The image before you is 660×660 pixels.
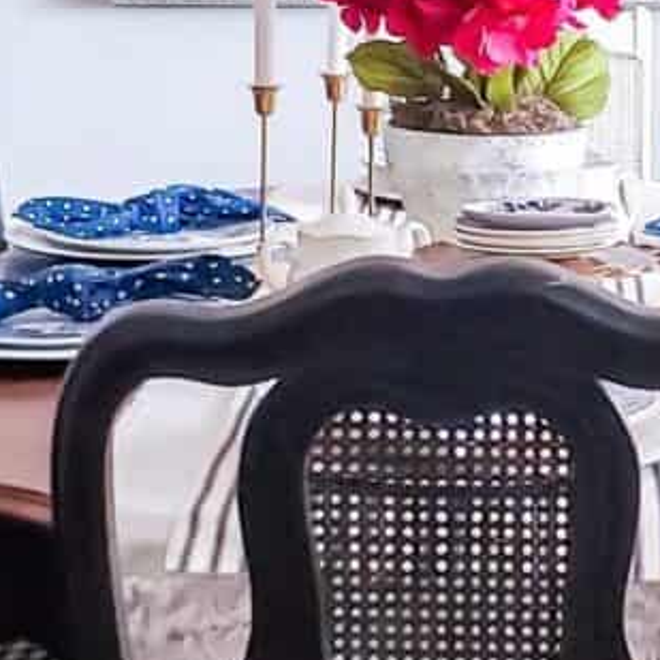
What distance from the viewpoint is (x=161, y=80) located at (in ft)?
13.6

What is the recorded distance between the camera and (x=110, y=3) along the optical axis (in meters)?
4.12

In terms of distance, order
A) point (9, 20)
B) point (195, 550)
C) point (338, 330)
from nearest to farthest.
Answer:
point (338, 330) < point (195, 550) < point (9, 20)

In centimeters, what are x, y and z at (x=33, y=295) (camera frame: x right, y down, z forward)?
(-26, -3, 216)

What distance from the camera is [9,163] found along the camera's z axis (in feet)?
13.7

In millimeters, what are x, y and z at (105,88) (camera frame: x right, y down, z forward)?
(-384, -414, 4157)

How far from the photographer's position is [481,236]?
2.30 m

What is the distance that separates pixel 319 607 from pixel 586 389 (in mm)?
183

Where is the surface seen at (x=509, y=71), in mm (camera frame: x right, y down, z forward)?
(175, -253, 2348)

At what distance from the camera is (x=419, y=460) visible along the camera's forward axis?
4.00 ft

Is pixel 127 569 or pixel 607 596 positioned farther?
pixel 127 569

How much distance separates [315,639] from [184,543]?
0.88ft

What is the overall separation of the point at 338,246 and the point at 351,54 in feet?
1.26

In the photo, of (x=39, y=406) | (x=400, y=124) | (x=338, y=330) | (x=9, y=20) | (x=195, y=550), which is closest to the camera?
(x=338, y=330)

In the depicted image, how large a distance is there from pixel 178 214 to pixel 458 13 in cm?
60

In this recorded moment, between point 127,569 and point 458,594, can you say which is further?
point 127,569

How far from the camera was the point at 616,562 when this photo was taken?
122cm

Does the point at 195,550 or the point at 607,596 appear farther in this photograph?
the point at 195,550

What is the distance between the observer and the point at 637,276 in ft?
7.63

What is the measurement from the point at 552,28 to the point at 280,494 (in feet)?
3.61

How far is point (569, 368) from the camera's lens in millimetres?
1175

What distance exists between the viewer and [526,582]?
1.24 meters

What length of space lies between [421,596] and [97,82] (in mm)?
2991
